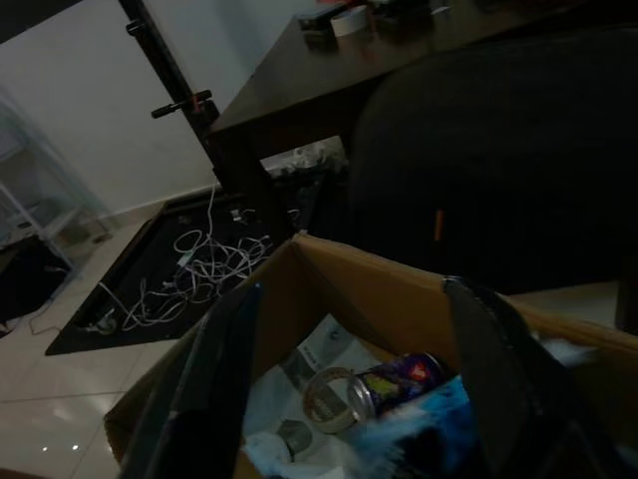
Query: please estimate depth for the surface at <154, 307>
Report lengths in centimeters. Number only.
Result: 148.6
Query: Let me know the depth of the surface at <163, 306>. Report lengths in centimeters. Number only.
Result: 147.2
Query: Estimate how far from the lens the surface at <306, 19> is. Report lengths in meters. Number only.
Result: 0.951
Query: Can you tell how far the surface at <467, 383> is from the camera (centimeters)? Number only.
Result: 9.1
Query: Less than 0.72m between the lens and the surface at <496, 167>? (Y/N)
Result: Y
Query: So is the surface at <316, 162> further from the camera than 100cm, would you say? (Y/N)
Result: Y
